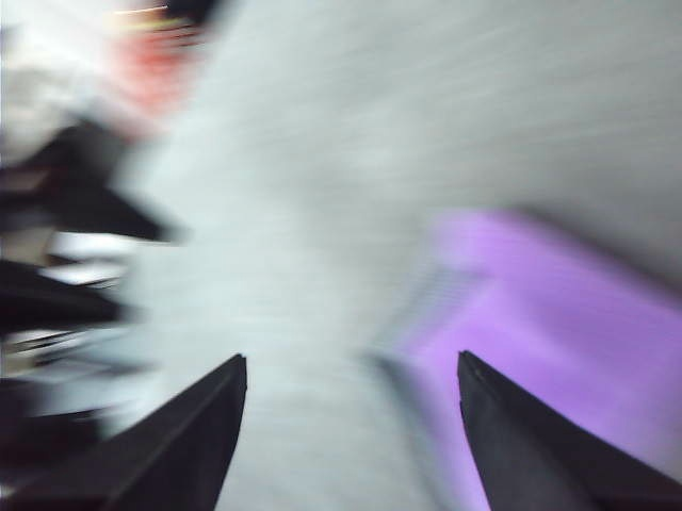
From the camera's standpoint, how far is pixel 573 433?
0.275 ft

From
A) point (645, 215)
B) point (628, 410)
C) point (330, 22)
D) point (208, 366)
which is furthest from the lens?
point (330, 22)

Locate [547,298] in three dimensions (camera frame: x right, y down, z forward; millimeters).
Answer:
(81, 18, 198)

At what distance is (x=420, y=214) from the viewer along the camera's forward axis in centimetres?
28.5

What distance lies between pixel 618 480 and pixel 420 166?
0.243 m

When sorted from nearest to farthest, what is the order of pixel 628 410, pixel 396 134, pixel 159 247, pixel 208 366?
pixel 628 410 < pixel 396 134 < pixel 208 366 < pixel 159 247

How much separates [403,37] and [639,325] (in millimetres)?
263

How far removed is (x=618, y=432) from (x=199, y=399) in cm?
14.0

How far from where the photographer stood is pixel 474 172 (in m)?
0.267

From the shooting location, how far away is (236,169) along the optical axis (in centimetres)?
46.4

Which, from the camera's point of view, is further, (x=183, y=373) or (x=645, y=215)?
(x=183, y=373)

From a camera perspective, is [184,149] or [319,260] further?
[184,149]

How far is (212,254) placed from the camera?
1.463ft

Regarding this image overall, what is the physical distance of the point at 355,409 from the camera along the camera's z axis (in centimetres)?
27.5

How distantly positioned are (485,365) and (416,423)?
0.142 m

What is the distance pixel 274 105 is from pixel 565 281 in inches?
13.13

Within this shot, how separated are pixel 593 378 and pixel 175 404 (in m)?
0.143

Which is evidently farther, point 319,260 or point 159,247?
point 159,247

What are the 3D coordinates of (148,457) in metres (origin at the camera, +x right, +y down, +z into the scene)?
(-0.032, 0.032, 0.077)

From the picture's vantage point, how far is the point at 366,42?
0.378 meters

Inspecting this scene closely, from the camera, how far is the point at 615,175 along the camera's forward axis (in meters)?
0.214

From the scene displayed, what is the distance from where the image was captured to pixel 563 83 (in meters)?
0.246

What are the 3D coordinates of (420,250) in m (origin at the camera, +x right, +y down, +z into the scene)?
(0.040, -0.002, 0.277)
